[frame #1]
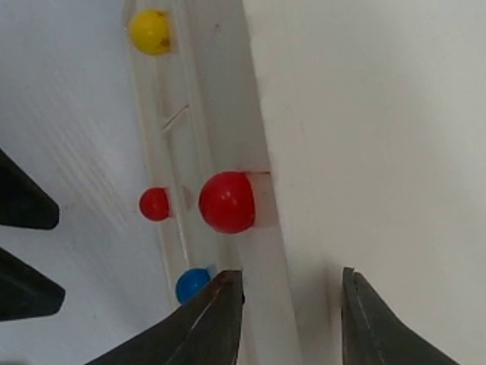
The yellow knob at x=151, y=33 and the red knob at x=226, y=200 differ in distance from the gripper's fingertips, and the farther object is the yellow knob.
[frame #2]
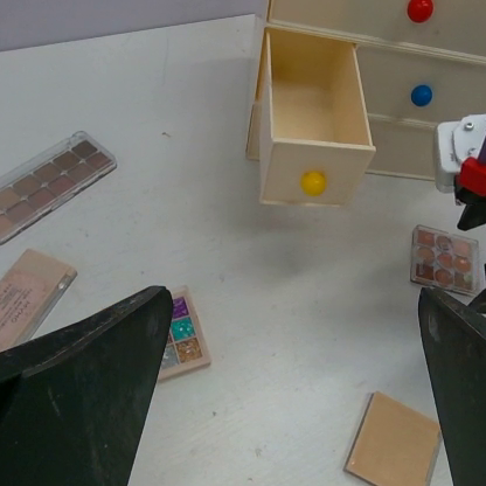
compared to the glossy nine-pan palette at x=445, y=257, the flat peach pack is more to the left in this shot.
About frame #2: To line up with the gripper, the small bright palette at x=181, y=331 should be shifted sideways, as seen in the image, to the right.
